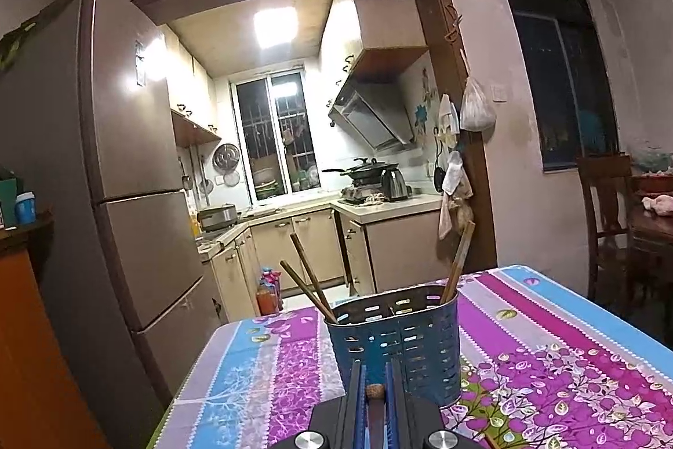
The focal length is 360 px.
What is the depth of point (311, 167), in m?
3.61
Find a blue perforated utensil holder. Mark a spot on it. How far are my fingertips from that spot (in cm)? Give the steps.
Where the fingertips would meet: pixel (372, 370), depth ≈ 13.1 cm
Blue perforated utensil holder: pixel (398, 346), depth ≈ 39.0 cm
Ahead = object depth − fingertip depth = 39.0 − 13.1 = 25.9 cm
Right of the fingertips ≈ 2.8 cm
Down from the fingertips ≈ 4.2 cm
Straight-line distance = √(ahead² + right² + down²) = √(25.9² + 2.8² + 4.2²) = 26.4 cm
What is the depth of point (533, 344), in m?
0.52
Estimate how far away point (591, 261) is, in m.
1.83
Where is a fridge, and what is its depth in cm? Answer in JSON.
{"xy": [102, 207], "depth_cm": 70.3}
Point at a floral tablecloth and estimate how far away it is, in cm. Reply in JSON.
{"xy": [578, 393], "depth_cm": 38.6}
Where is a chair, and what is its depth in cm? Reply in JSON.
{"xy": [607, 224], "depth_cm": 177.2}
